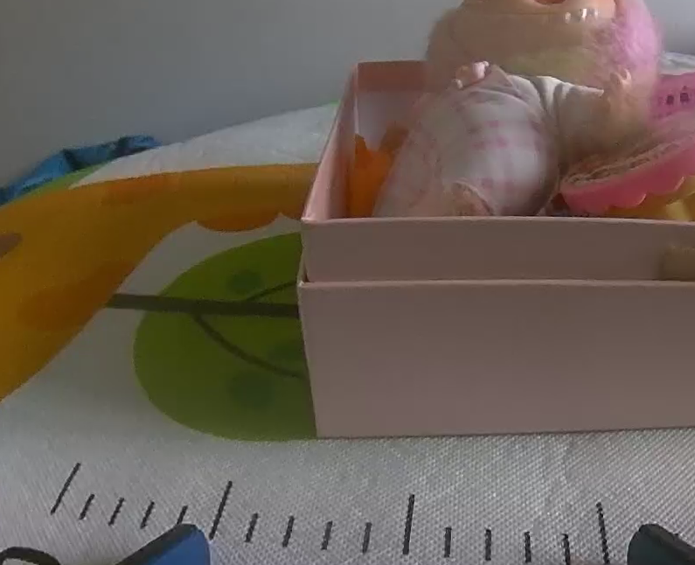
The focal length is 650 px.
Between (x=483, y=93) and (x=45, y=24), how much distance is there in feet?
3.55

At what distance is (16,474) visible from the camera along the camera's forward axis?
17.7 cm

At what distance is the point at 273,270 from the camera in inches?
10.67

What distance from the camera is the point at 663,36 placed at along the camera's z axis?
98.6cm

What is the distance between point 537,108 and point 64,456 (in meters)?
0.17

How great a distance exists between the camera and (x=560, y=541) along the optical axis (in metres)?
0.14

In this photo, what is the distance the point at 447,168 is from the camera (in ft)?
0.58

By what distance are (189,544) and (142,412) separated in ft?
0.28

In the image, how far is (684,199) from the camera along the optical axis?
147 mm

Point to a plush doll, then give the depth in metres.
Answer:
(527, 88), 0.182 metres

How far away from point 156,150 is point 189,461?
0.989ft

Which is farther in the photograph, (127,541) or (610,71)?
(610,71)

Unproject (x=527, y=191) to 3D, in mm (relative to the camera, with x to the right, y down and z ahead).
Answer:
(49, -26, 174)

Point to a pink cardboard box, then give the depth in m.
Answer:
[606,359], 0.163 m

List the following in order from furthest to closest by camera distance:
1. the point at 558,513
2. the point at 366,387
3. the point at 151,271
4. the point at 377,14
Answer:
the point at 377,14, the point at 151,271, the point at 366,387, the point at 558,513

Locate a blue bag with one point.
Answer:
(31,179)

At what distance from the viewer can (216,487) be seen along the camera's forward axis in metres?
0.17

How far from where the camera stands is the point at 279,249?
0.29m

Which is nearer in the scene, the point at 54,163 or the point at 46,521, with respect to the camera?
the point at 46,521

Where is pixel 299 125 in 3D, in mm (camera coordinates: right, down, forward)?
(-34, -108, 441)
